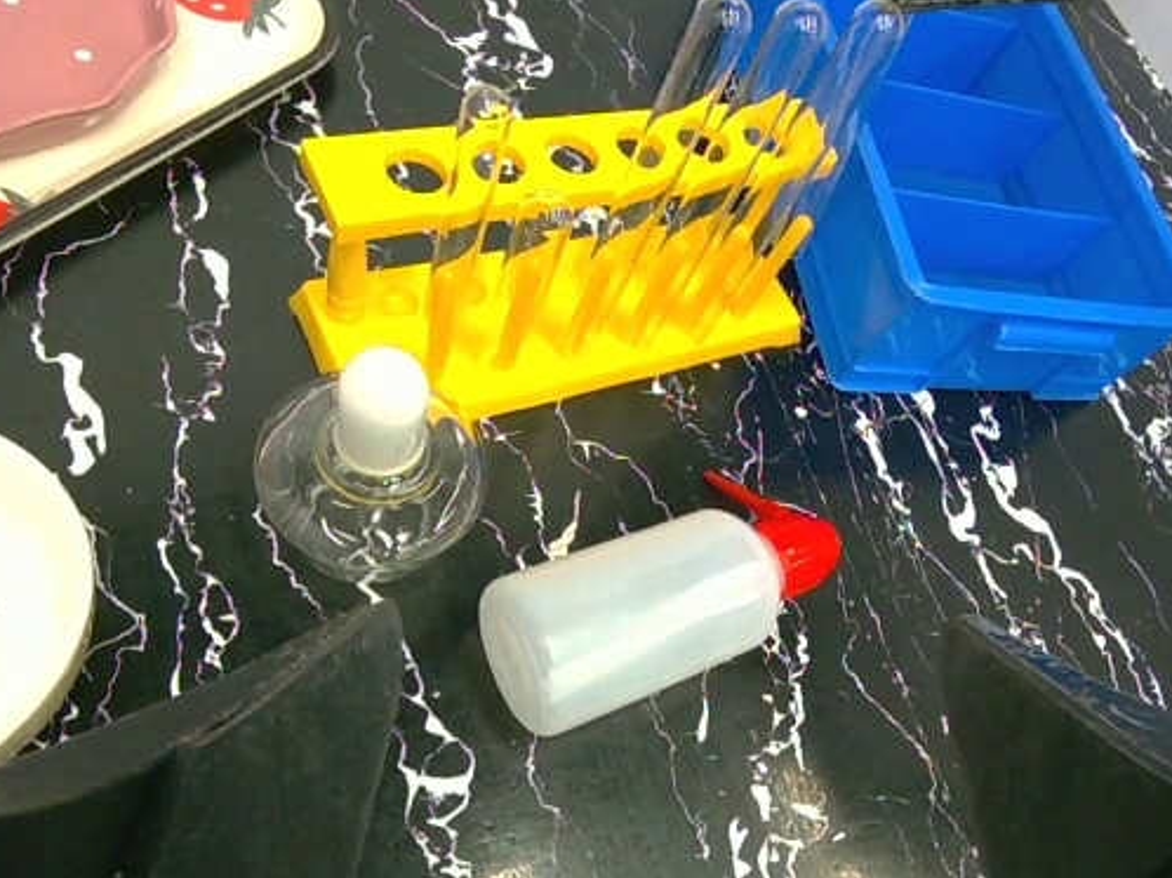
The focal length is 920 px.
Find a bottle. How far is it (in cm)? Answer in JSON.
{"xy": [587, 632], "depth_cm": 31.3}
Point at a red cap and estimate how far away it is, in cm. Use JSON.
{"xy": [808, 544], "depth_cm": 37.7}
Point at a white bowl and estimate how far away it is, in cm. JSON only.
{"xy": [12, 556], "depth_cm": 28.5}
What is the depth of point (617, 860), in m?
0.337
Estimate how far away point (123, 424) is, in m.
0.342
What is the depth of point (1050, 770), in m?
0.107
